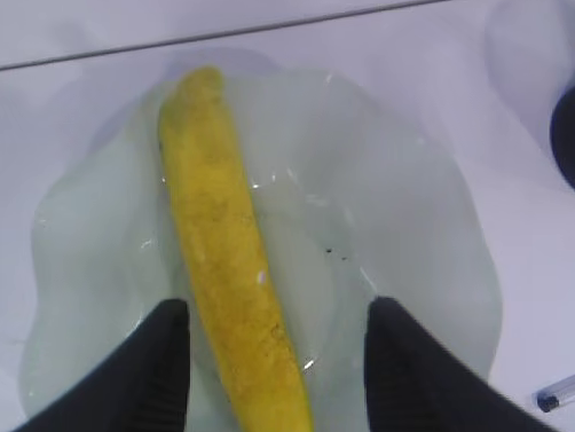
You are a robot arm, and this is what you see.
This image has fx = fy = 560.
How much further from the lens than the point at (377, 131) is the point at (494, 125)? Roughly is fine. 75 mm
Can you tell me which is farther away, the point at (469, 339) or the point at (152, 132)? The point at (469, 339)
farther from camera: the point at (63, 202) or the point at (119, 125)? The point at (119, 125)
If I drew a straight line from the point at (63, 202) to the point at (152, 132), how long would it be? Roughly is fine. 46 mm
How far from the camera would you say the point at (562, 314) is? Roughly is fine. 347 mm
